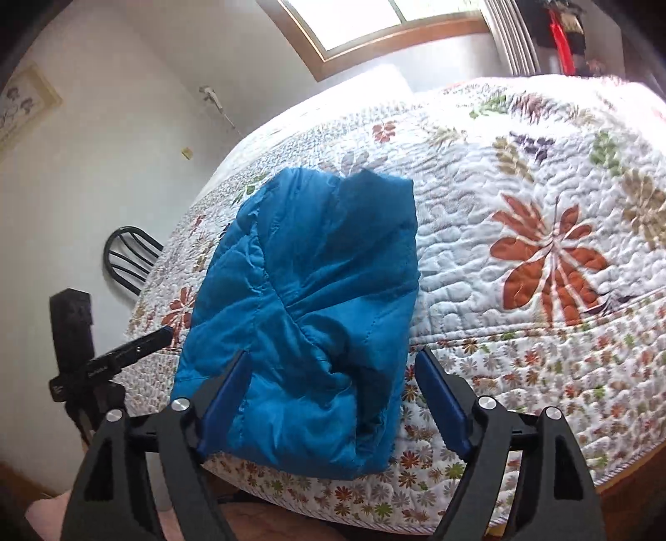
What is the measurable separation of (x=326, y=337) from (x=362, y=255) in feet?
0.183

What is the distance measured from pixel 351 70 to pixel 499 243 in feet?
6.478

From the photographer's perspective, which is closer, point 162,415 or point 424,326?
point 162,415

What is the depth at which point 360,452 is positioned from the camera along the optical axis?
0.131m

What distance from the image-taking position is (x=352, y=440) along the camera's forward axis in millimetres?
130

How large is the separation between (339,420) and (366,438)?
2.3cm

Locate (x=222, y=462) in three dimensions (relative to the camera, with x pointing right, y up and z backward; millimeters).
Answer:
(-124, -199, -214)

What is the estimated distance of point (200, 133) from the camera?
164.1 cm

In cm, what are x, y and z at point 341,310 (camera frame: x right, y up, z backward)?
(0.5, -1.6, -15.3)

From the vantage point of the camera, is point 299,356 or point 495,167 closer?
point 299,356

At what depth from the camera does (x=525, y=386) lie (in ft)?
0.453

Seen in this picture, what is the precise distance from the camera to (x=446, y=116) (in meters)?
0.357

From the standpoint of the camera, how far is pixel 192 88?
4.708 feet

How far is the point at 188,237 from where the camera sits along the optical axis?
0.684 metres

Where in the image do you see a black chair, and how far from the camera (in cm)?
(129, 258), 109.3 cm

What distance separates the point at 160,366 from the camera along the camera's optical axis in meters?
0.385

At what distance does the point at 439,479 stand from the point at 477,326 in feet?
0.395

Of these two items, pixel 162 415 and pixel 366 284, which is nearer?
pixel 162 415
